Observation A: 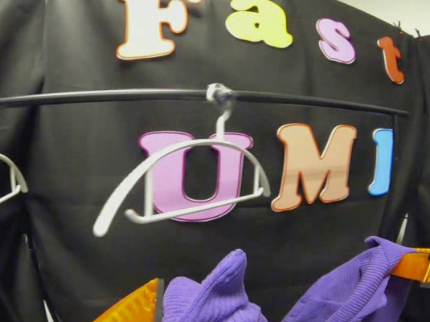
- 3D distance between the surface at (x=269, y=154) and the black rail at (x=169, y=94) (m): 0.462
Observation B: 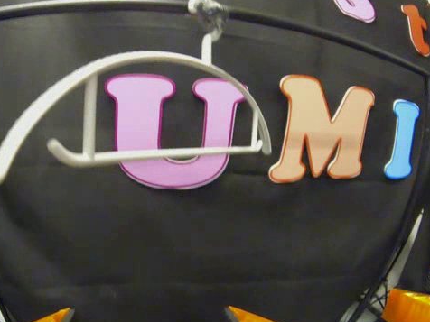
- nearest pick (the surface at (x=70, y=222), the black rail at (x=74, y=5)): black rail at (x=74, y=5)
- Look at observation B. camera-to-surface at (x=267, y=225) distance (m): 0.715
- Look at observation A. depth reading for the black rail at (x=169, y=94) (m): 0.323
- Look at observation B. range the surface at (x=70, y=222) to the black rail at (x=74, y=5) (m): 0.519
